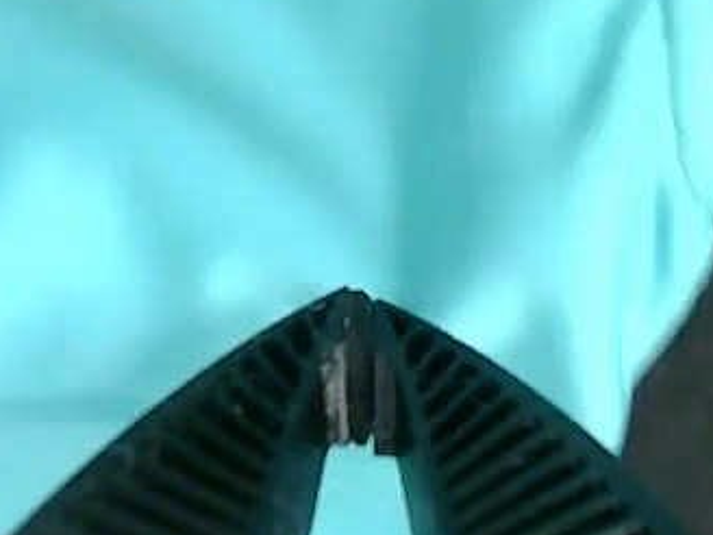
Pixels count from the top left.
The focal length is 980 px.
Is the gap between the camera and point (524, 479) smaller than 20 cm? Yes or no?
Yes.
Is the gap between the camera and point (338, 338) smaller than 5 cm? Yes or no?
No.
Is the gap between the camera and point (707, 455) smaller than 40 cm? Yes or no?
Yes.
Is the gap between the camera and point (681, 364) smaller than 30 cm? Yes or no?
Yes.
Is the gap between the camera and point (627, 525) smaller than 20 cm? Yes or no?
Yes.
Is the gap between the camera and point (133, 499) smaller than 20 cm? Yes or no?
Yes.
